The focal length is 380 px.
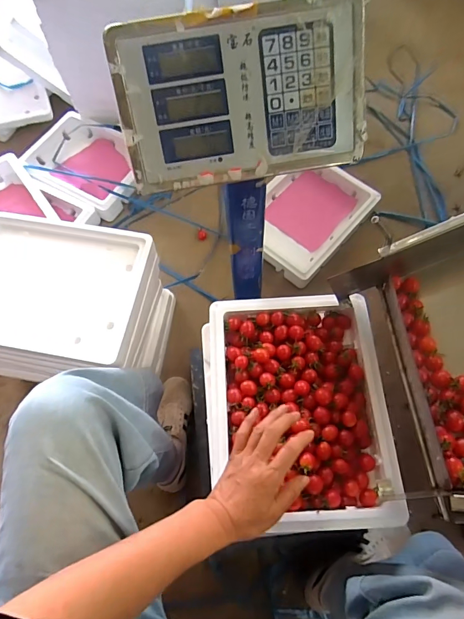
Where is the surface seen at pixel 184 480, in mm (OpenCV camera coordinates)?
(-98, 355, 793)

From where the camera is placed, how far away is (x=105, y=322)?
0.702 metres

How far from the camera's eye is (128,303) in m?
0.708

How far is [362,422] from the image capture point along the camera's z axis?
583mm

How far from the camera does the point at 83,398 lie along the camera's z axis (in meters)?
0.453

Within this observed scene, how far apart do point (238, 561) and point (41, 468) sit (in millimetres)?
518

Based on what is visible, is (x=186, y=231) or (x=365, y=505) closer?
(x=365, y=505)

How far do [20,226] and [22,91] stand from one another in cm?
69.9

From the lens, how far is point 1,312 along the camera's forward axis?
71.5cm

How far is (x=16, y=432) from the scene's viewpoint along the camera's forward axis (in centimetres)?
42.9

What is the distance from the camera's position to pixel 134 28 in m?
0.351

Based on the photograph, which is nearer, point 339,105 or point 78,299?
point 339,105

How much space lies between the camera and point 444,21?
4.318 ft

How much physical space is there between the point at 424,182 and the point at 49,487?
3.782ft

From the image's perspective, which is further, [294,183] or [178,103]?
[294,183]

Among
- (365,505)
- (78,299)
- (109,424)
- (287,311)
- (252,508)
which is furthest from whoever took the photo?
(78,299)

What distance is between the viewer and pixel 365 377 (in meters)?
0.599

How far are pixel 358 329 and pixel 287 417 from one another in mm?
227

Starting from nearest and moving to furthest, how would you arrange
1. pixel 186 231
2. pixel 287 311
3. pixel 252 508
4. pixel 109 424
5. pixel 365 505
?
pixel 252 508
pixel 109 424
pixel 365 505
pixel 287 311
pixel 186 231

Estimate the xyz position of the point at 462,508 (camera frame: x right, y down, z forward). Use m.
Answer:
(0.249, 0.214, 0.410)

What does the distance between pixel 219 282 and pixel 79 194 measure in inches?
18.23

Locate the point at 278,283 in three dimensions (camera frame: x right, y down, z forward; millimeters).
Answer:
(122, -69, 1005)

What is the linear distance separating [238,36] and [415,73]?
1.199m
